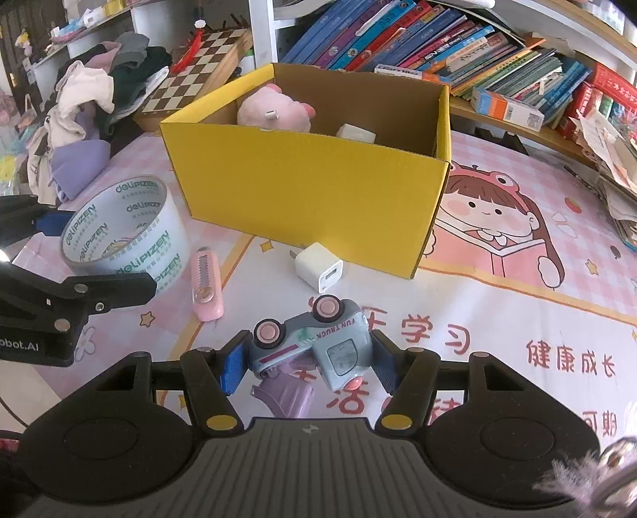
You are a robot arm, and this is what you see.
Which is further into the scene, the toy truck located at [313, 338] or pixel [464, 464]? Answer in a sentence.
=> Checking the toy truck located at [313, 338] against pixel [464, 464], the farther from the camera turns out to be the toy truck located at [313, 338].
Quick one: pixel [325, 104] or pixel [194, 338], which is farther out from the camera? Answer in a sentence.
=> Of pixel [194, 338] and pixel [325, 104], the more distant from the viewpoint is pixel [325, 104].
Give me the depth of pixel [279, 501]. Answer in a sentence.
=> The camera's distance to pixel [279, 501] comes out to 0.033 m.
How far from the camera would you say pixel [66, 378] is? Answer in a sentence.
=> Pixel [66, 378] sits 0.189 m from the camera.
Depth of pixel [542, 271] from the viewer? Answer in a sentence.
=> From the viewpoint of this photo, pixel [542, 271] is 0.247 m away.
